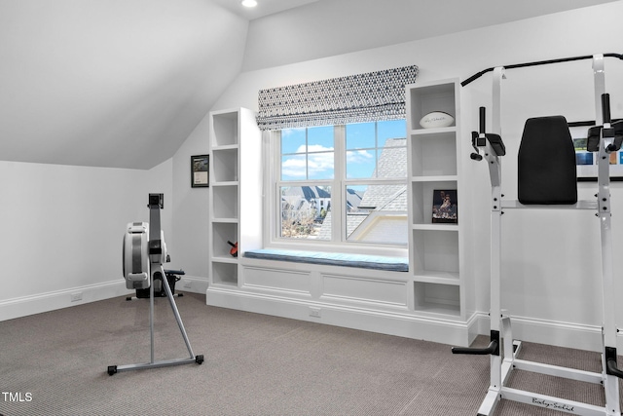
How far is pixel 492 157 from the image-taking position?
2.55m

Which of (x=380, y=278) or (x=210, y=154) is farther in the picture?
(x=210, y=154)

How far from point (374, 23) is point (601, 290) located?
302 centimetres

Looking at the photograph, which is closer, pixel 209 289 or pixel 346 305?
pixel 346 305

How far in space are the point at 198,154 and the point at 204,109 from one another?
57 cm

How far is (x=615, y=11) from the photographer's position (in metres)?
3.22

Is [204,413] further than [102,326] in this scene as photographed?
No

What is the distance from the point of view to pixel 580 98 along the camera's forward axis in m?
3.33

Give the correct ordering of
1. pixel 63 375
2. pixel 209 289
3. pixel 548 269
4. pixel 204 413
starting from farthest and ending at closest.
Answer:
pixel 209 289 > pixel 548 269 > pixel 63 375 > pixel 204 413

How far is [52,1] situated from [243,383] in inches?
120

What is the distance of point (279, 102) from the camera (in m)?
4.70

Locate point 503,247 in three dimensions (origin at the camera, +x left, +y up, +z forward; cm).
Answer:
(-164, -34, 362)

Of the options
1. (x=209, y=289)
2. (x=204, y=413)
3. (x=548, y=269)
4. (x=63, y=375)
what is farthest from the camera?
(x=209, y=289)

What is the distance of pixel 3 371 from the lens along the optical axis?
2865 mm

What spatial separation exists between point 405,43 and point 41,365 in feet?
13.1

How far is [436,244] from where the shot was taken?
3.88 m

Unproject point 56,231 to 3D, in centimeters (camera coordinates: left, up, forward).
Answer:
(274, -25, 458)

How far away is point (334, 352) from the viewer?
326 centimetres

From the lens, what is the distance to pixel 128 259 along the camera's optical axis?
2895 millimetres

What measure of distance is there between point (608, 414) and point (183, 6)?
4.33 meters

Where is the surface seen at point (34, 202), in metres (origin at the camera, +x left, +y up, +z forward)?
(2.85, 0.06, 4.38)

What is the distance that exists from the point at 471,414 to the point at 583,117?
8.00 ft

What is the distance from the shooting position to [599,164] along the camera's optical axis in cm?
241
